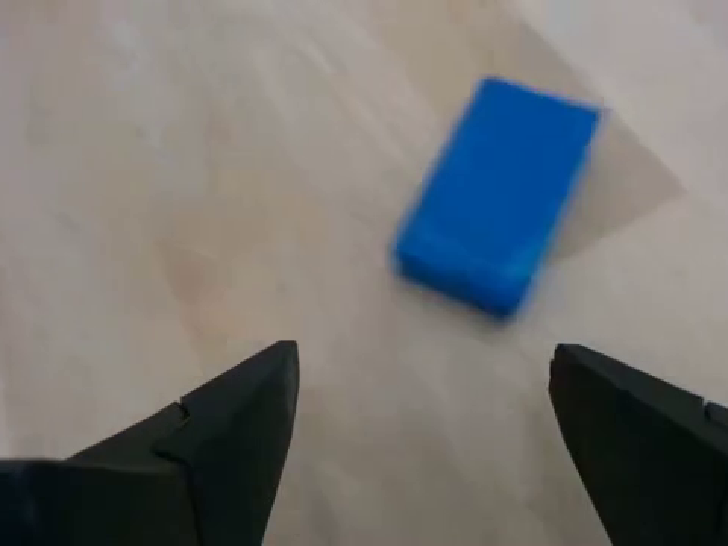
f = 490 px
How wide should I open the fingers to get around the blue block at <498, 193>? 3.5 cm
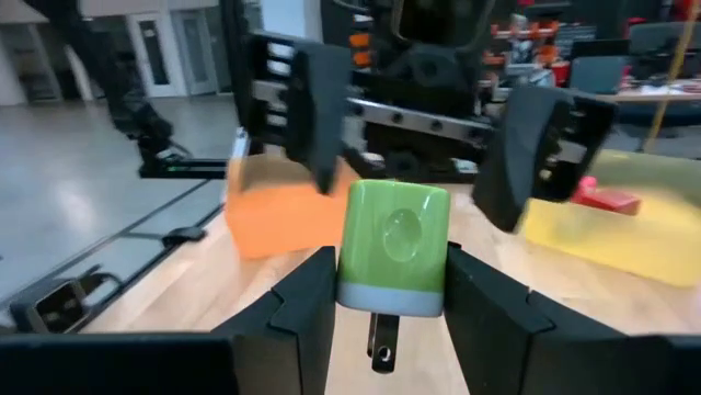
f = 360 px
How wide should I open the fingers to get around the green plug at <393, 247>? 2.9 cm
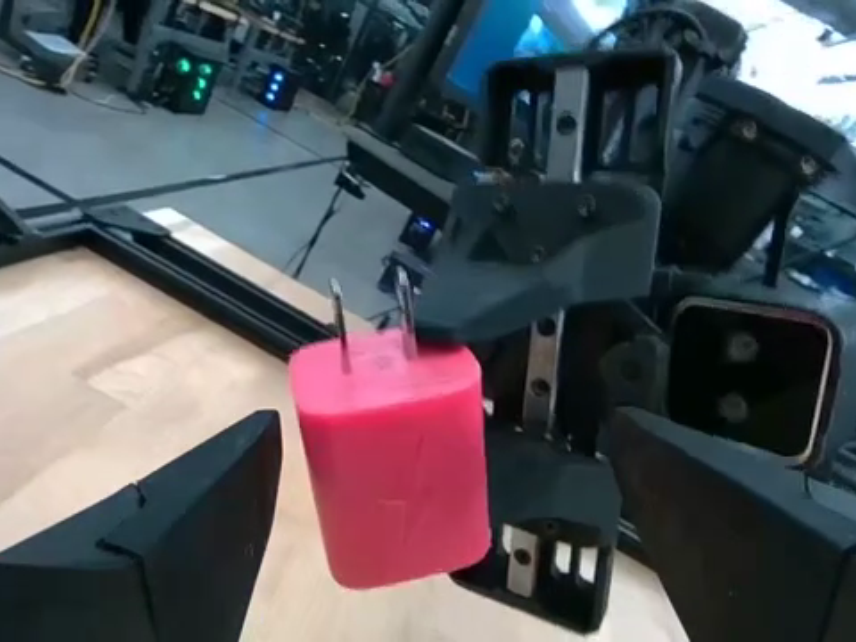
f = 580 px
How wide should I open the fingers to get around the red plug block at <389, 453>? 3.3 cm
